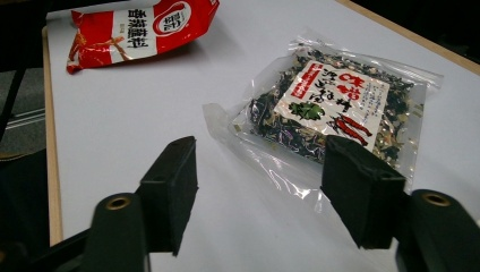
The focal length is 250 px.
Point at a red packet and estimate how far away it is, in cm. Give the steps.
Location: (120, 36)
Edges: (74, 42), (208, 25)
Size in the image = sqrt((208 - 74)^2 + (42 - 25)^2) = 135 px
Real size ≈ 18.7 cm
Depth = focal length * real size / size in the image = 250 * 18.7 / 135 = 34.6 cm
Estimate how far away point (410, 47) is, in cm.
37.9
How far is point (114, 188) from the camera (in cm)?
20.8
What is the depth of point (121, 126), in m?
0.254
